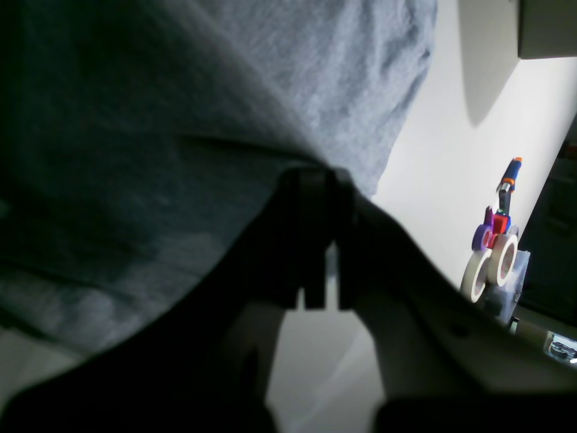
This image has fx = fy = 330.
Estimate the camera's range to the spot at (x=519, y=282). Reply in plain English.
0.772 m.
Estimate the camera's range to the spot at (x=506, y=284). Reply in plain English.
0.722 m.
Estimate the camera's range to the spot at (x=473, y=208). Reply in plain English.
0.548 m.
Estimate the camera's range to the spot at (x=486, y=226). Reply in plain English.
0.607 m.
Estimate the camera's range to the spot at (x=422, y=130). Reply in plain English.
0.340 m.
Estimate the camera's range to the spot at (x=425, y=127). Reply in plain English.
0.346 m.
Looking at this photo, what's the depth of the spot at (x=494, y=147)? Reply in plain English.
Approximately 0.536 m.
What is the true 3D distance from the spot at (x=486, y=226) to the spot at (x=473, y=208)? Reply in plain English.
Approximately 0.092 m.
